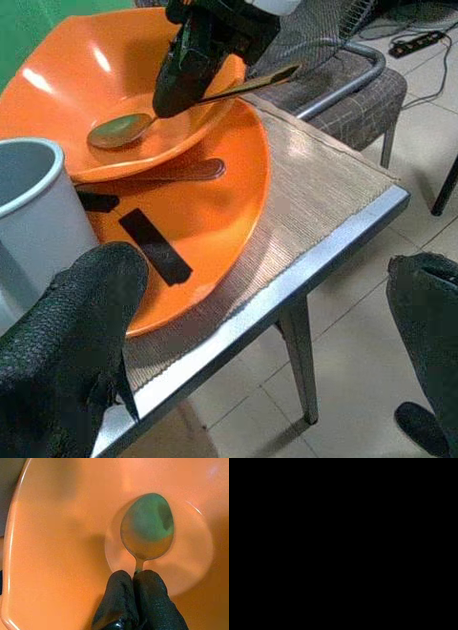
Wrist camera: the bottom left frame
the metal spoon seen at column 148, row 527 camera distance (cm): 13
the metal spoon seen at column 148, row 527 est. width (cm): 4
